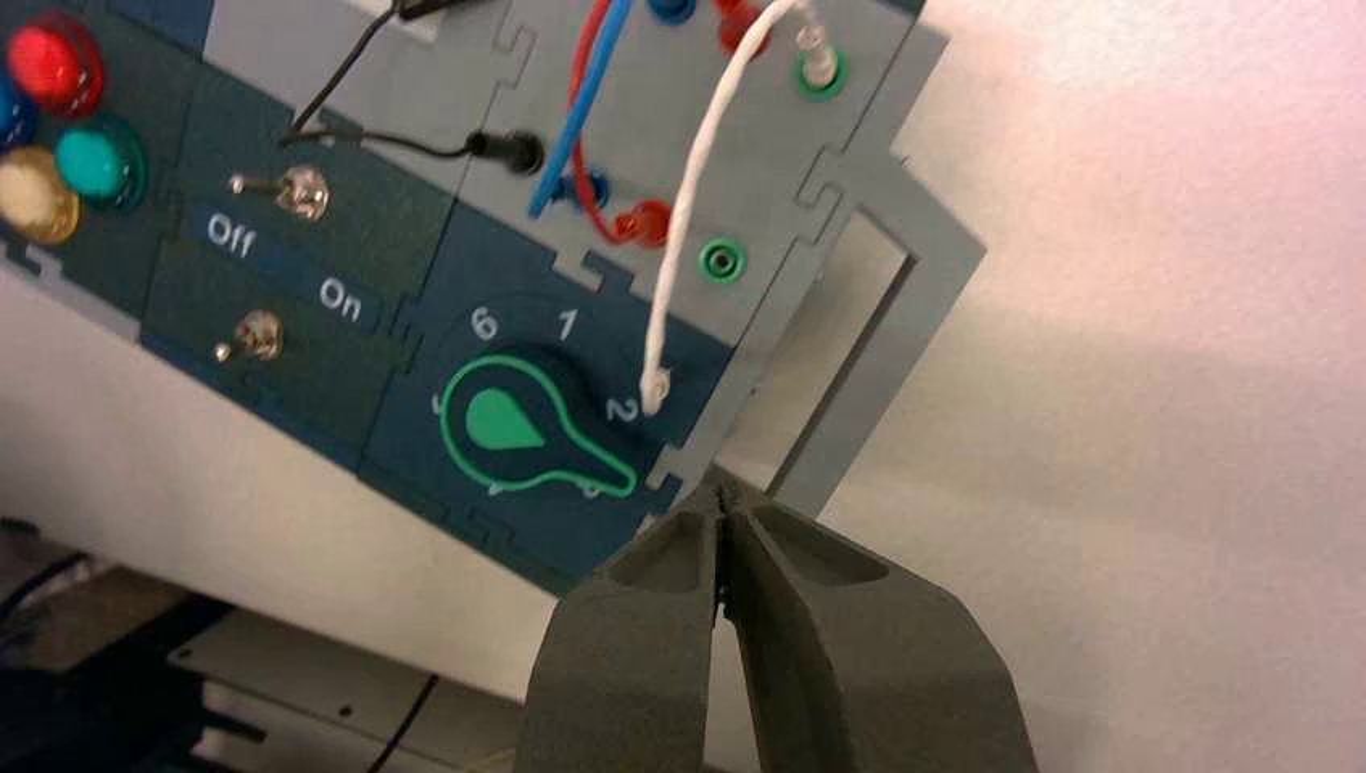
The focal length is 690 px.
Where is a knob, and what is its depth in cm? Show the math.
Position in the image: (102, 157)
Edges: (65, 179), (144, 153)
Size in pixels = √((144 − 65)² + (179 − 153)²) = 83 px
True size ≈ 2.7 cm
Distance from the camera = focal length × true size / size in pixels = 690 × 2.7 / 83 = 22.4 cm
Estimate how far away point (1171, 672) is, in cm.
28.6
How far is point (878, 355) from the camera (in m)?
0.196
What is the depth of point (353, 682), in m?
0.523
